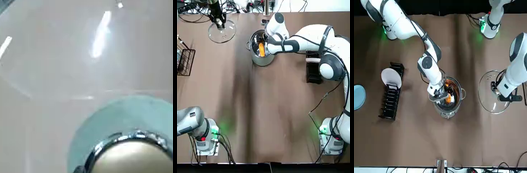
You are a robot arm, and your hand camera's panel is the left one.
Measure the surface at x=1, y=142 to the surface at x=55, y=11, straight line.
0.096 m.
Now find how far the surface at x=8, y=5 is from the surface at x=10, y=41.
0.025 m.
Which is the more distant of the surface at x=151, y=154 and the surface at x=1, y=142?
The surface at x=1, y=142.
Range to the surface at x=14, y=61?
0.228 m.
